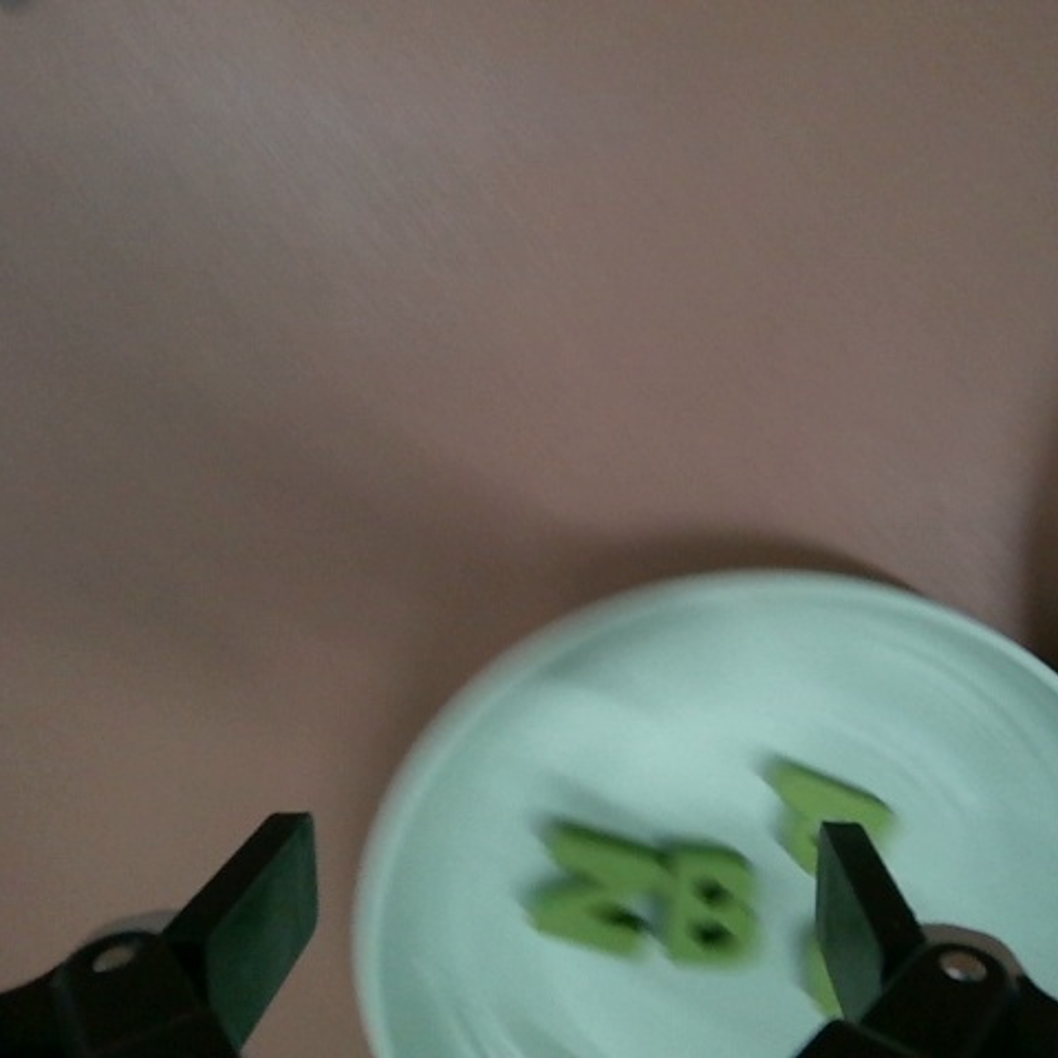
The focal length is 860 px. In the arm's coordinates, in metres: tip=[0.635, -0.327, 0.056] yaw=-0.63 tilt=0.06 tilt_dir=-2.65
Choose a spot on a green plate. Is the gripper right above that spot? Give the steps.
Green plate: pixel (946, 728)
Going straight down, the gripper lands at: (587, 752)
Error right in the image ~ 0.089 m
Error up in the image ~ 0.007 m
Image right, in the arm's axes = (cos(yaw), sin(yaw)) = (cos(-0.63), sin(-0.63)) = (0.808, -0.589)
Image up, in the arm's axes = (-sin(yaw), cos(yaw)) = (0.589, 0.808)
Move = error right * image right + error up * image up = 0.089 * (0.808, -0.589) + 0.007 * (0.589, 0.808) = (0.076, -0.047) m
Goal = tip + move = (0.635, -0.327) + (0.076, -0.047) = (0.711, -0.374) m
Distance to move = sqrt(0.076**2 + (-0.047)**2) = 0.089 m
Lined up (within 0.02 m)? 0.089 >= 0.02, so no
